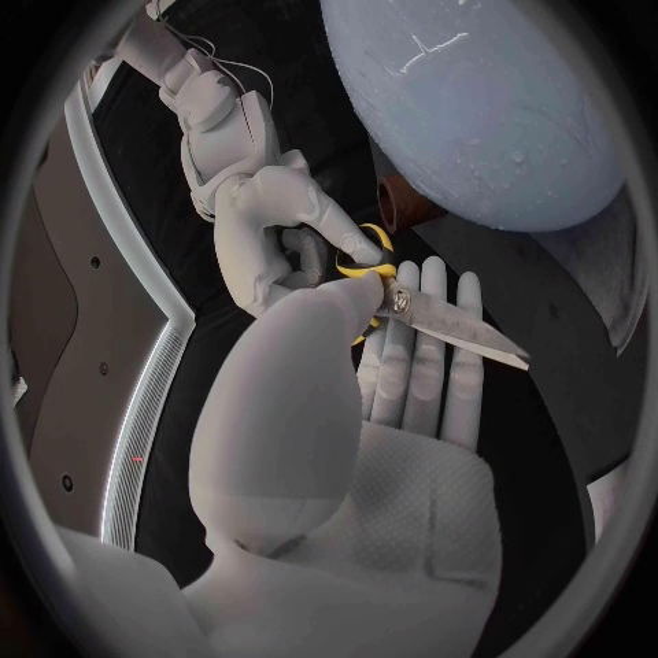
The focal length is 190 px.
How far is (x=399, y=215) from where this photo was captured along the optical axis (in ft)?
0.908

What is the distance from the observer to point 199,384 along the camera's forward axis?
903 mm

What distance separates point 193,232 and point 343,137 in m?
1.017

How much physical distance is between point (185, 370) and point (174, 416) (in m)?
0.277

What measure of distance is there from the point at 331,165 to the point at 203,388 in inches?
48.12

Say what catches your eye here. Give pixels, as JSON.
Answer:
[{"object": "scissors", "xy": [442, 325]}, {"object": "yellow handles", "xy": [362, 269]}]

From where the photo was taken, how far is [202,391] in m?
0.863

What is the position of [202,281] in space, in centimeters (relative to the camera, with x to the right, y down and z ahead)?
(-96.1, -28.2, 118.2)

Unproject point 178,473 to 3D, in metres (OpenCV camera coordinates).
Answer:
(-0.726, 0.554, 0.610)

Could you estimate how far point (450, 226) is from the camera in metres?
0.278

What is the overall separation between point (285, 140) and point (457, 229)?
3.123 feet

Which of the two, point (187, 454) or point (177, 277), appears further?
point (177, 277)

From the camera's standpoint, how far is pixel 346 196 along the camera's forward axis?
1023 mm

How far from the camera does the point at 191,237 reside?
0.974 m

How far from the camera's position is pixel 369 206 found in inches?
42.55

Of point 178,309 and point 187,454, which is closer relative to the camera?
point 187,454

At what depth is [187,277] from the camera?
113.0 centimetres
